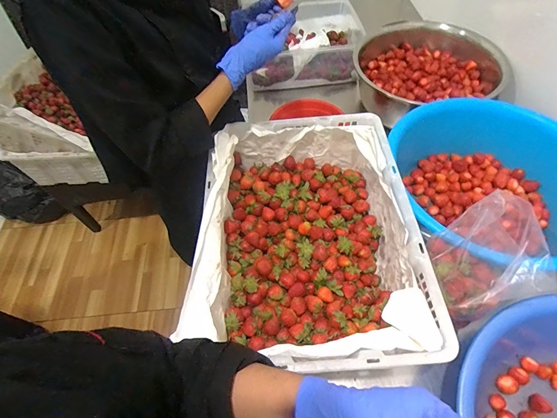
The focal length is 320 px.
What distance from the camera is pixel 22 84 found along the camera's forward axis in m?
1.147

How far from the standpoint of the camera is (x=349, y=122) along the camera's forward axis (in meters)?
0.679

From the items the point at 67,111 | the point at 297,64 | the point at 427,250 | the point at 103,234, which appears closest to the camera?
the point at 427,250

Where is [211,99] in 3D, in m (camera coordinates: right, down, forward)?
(-0.114, -0.184, 0.543)

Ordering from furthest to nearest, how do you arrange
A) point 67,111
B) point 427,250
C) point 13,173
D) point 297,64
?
point 13,173 → point 67,111 → point 297,64 → point 427,250

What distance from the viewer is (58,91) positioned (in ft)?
3.581

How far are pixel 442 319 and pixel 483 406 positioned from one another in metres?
0.207

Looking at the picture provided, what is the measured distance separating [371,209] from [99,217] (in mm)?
1365

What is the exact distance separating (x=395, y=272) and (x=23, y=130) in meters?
1.089

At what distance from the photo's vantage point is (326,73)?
100.4 centimetres

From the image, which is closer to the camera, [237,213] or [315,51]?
[237,213]

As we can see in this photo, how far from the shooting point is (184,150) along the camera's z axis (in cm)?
134.7

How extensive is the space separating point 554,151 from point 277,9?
0.624 m

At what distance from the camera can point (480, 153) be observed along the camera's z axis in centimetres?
75.0

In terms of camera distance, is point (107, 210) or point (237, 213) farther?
point (107, 210)

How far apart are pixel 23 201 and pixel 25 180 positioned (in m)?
0.146

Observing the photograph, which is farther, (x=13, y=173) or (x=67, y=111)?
(x=13, y=173)

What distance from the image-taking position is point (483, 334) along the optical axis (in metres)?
0.478

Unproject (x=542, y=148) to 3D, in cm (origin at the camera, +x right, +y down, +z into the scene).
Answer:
(55.5, -12.8, 67.9)

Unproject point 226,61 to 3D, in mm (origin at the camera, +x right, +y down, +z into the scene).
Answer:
(-88, -249, 544)

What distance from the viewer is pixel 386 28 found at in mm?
934

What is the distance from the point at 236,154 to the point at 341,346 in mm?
444

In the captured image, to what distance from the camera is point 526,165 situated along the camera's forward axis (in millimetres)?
706
